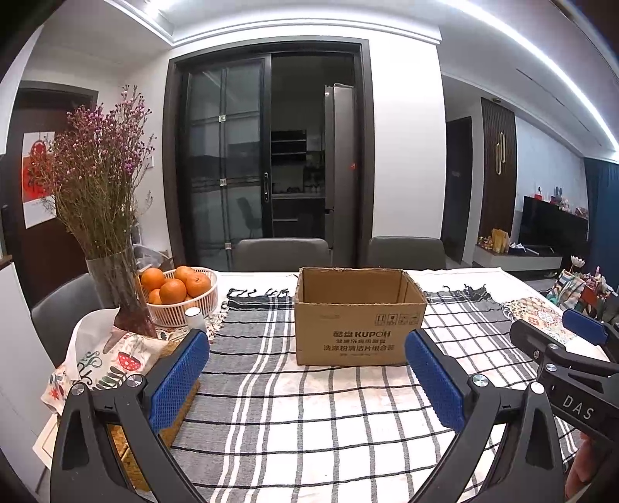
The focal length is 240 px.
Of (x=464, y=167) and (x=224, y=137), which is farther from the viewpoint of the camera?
(x=464, y=167)

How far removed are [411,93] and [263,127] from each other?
1.131 m

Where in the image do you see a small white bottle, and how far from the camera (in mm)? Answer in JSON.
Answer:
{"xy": [194, 318], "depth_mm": 483}

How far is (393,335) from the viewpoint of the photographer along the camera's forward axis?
0.395m

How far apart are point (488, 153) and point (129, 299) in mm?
3367

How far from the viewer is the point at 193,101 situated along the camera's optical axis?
1.396 meters

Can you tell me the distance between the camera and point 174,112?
1368mm

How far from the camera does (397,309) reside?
37.3 centimetres

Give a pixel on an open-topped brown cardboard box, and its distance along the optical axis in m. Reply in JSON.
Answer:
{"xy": [360, 317], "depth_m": 0.384}

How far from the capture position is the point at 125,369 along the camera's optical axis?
23.1 cm

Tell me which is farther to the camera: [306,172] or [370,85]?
[306,172]

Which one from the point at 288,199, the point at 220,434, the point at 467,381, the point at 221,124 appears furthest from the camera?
the point at 288,199

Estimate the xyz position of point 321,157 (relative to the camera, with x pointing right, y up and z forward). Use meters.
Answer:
(0.236, 1.679, 3.511)

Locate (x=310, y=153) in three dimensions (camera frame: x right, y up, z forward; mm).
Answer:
(62, 1691, 3384)

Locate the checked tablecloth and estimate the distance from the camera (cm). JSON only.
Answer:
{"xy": [310, 406], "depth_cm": 34.7}

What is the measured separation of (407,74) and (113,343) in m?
2.071

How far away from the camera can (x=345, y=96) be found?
1517 millimetres

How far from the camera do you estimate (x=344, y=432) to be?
0.294 meters

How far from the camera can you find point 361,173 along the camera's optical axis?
62.98 inches

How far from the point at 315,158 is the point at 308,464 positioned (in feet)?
12.552
